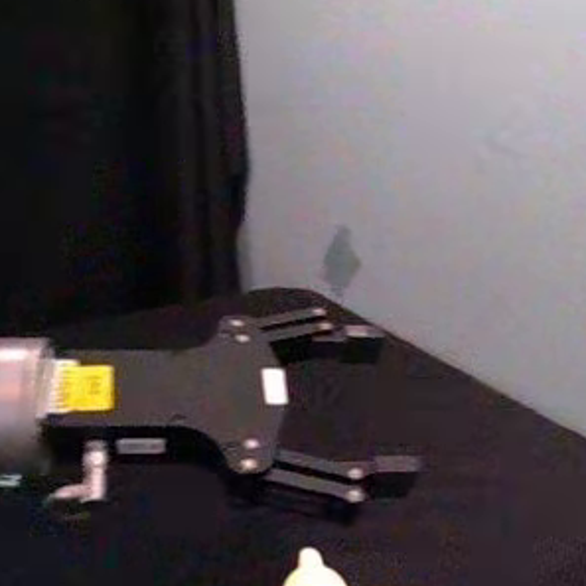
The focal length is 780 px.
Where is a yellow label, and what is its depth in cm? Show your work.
Position in the image: (85, 387)
Endpoints: (54, 387), (113, 387)
Span in pixels = 113 - 54 = 59 px
Real span ≈ 2.4 cm
Distance = focal length * real span / span in pixels = 780 * 2.4 / 59 = 31.7 cm
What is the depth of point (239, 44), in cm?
86.4
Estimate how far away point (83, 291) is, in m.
0.94
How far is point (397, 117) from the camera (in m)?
0.65
